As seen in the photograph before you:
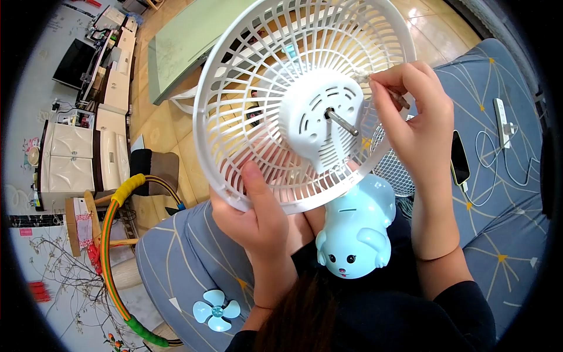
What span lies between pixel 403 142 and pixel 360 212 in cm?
15.5

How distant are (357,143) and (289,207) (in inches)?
4.36

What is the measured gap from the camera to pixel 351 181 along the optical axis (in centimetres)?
22.5

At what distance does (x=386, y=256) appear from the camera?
218 millimetres

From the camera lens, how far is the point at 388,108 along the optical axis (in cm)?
12.6

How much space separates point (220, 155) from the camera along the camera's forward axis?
0.132 m

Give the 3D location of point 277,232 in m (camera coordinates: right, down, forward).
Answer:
(-0.002, 0.054, 0.163)

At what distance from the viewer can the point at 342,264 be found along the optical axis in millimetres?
227

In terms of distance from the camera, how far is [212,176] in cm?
12.0

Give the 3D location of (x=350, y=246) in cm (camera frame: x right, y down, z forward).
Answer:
(9.9, 10.0, 22.1)

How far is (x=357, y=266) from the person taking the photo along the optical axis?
0.727 feet

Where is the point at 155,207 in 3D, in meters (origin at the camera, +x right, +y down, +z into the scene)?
(-0.978, 0.264, 1.164)

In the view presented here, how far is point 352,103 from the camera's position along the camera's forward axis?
15.3 cm

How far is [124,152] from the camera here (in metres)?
1.104

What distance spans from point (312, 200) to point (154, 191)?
992 millimetres

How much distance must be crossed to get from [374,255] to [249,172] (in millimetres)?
213
